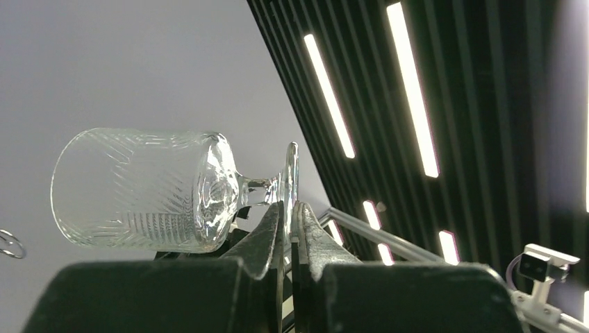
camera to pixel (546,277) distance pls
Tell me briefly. Somewhere near 0.5 m.
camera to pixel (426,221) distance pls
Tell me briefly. Somewhere near 2.4 m.
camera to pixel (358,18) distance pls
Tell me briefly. Somewhere near 2.1 m.
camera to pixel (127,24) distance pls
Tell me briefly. Somewhere near 0.7 m.
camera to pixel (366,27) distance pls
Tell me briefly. Somewhere near 2.0 m.
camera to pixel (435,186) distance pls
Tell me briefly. Somewhere near 2.2 m.
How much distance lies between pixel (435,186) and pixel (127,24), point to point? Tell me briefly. Roughly 2.1 m.
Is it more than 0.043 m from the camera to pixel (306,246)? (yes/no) yes
